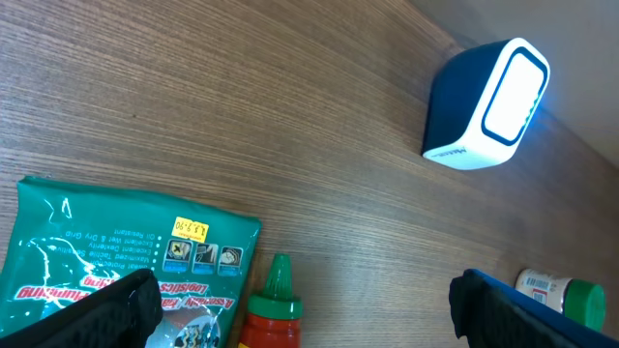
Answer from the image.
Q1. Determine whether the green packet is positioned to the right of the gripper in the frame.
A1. No

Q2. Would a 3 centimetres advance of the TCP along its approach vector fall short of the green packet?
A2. Yes

